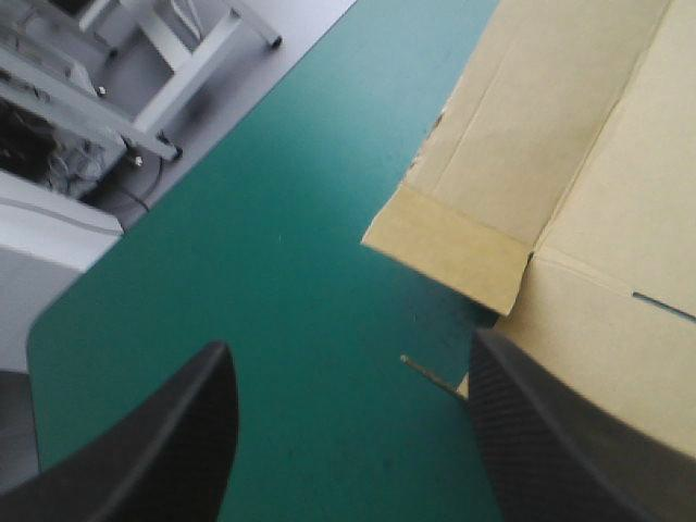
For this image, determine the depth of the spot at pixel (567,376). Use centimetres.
31.4 centimetres.

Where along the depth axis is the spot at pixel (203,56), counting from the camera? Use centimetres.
158.2 centimetres.

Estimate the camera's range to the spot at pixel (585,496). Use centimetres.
6.6 centimetres.

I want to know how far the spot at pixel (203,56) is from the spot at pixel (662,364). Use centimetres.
153.3 centimetres.

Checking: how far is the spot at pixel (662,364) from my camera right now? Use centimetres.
29.2 centimetres.

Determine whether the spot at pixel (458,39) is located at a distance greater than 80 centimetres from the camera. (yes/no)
No.

